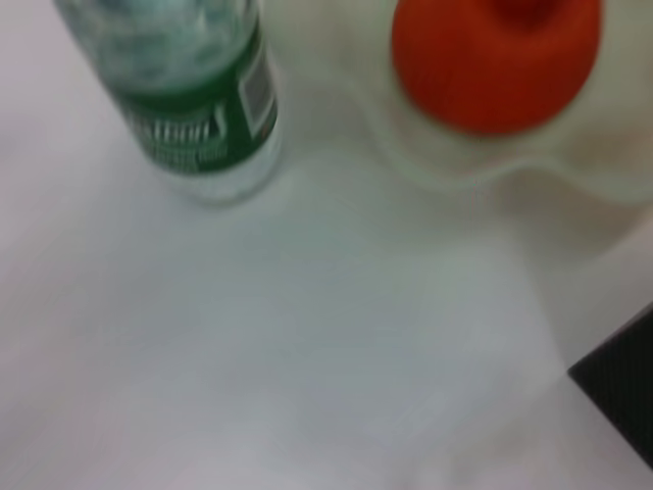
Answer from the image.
Work out how far the bottle at x=198, y=112 is from the point at x=155, y=436. Around 12.2 cm.
Along the viewing direction, how far away is the bottle at x=198, y=112? Around 20.4 cm.
Quick check: how far is the point at x=254, y=29 from the point at x=573, y=199? Around 15.1 cm.
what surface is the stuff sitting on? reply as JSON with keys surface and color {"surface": "plain smooth flat surface, likely a tabletop", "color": "white to light grey"}
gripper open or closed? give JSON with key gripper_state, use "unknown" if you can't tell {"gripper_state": "unknown"}
Using depth, how far is the point at x=258, y=196 from the point at x=159, y=63? Around 9.5 cm.
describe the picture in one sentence A blurry close-up of a pale surface with a green-labelled clear bottle at top left, a round red-orange object in a wavy-edged whitish dish at top right, and a dark angular object at the right edge.
